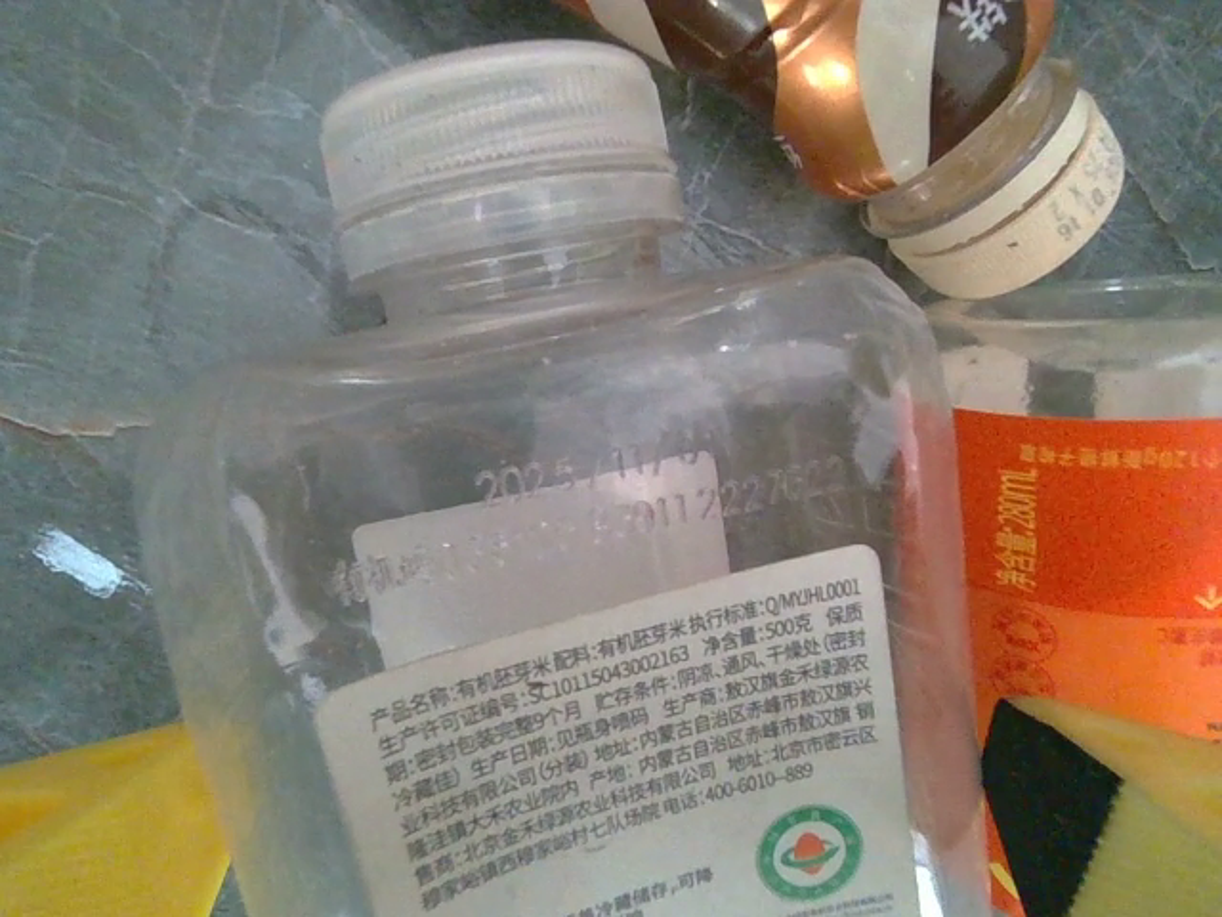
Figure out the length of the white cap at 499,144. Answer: Approx. 3.9 centimeters
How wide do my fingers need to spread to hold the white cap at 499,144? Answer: Approx. 1.9 centimeters
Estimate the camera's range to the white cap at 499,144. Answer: Approx. 7.6 centimeters
